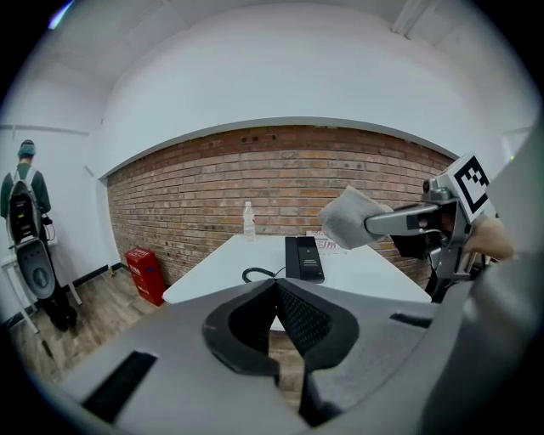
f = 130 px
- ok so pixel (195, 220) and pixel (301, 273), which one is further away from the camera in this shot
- Pixel (195, 220)
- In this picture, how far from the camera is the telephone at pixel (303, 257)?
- About 0.425 m
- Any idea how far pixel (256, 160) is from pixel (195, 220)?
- About 0.638 m
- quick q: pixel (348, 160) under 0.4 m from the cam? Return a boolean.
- False
